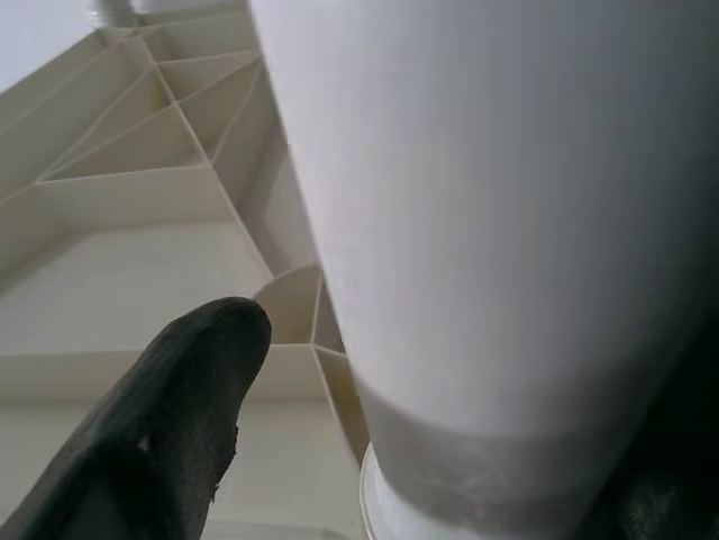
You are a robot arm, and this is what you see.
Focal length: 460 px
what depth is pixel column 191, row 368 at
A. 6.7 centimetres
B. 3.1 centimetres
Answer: A
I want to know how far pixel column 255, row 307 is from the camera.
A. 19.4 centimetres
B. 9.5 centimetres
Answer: B
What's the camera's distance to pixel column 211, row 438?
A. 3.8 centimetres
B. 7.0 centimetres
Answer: B
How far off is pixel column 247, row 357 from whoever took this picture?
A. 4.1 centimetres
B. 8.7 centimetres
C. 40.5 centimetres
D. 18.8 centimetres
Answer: B
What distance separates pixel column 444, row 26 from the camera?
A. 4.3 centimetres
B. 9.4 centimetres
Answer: A
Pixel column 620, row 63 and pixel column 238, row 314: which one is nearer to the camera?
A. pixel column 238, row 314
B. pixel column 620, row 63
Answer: B
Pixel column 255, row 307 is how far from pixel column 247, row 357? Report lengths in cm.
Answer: 1.2 centimetres.
